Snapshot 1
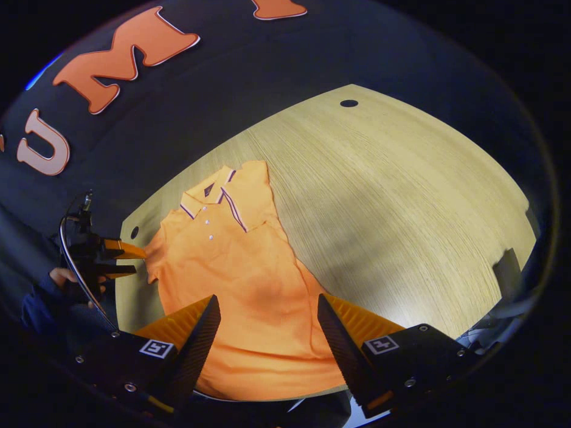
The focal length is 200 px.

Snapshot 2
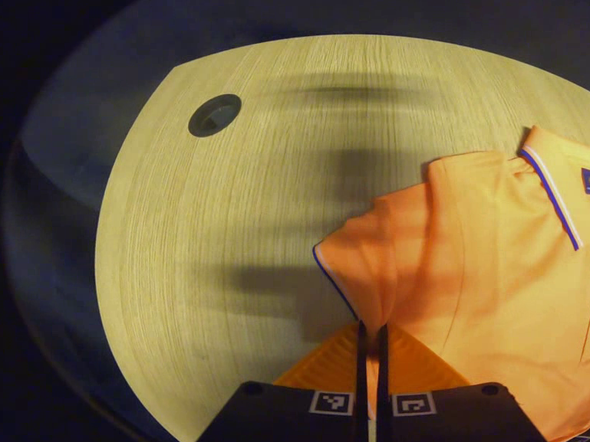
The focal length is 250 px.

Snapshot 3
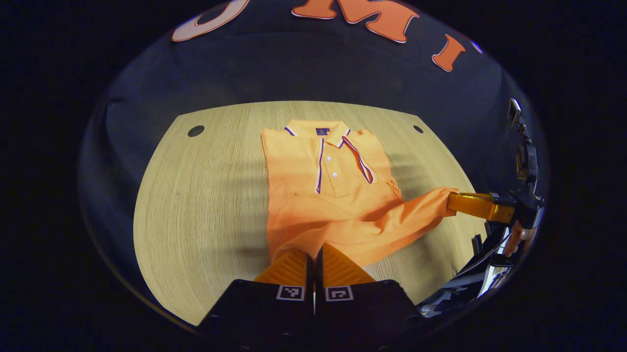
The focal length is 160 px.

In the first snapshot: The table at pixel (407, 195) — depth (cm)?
29.1

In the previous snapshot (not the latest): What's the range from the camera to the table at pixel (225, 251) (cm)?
16.9

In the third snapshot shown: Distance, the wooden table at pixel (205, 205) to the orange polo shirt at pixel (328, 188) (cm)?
24.3

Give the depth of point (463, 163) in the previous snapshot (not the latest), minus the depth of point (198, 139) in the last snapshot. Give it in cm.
-19.9

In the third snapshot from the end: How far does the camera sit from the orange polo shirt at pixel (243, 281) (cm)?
30.5

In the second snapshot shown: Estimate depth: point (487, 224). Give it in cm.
12.1

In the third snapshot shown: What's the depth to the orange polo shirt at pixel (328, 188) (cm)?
30.7

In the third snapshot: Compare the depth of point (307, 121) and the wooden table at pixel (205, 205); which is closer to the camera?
wooden table at pixel (205, 205)

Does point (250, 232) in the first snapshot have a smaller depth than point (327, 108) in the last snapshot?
yes

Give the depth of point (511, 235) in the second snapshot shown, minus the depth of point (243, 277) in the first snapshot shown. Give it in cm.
-19.5

